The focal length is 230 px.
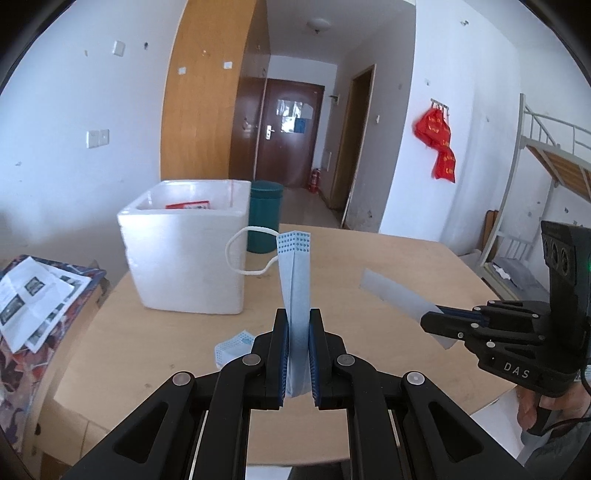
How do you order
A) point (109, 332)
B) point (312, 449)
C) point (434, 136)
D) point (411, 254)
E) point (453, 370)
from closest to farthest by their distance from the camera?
point (312, 449) < point (109, 332) < point (453, 370) < point (411, 254) < point (434, 136)

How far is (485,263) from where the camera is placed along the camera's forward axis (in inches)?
51.75

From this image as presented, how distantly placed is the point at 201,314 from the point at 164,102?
1754mm

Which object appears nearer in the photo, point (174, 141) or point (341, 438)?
point (341, 438)

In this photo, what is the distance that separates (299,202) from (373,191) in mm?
1609

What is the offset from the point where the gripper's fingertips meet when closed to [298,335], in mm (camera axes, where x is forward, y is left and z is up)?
(-22, -1, -4)

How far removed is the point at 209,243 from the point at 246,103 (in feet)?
6.930

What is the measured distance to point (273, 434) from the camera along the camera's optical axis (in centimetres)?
18.3

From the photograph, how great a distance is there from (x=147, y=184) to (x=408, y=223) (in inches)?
83.31

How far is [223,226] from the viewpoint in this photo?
24.9 centimetres

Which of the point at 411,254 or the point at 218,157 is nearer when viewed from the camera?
the point at 411,254

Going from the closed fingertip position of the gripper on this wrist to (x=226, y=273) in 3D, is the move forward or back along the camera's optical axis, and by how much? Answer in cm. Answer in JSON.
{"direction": "forward", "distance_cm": 15.3}

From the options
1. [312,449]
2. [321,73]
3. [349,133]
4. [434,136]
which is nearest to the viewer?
[312,449]

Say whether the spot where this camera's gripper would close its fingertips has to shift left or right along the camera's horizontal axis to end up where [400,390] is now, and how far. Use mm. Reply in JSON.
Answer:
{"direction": "right", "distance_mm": 37}

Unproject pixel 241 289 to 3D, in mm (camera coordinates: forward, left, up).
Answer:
(307, 77, -45)

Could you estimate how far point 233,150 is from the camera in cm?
163.2

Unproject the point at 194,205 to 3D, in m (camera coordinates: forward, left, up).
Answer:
(0.367, 0.182, 0.092)

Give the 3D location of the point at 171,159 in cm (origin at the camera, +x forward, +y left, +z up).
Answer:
(145.5, 97.3, 75.8)

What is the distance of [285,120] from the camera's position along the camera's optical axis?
344.5 cm

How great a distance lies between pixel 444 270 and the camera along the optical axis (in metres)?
0.553

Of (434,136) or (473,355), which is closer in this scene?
(473,355)

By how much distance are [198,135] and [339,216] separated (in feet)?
6.816

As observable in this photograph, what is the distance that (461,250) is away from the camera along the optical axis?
202.7cm

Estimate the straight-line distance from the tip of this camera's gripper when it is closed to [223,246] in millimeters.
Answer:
165

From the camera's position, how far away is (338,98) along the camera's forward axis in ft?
9.555

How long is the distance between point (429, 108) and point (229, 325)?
1.960 m

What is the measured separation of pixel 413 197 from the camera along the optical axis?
167.8 cm
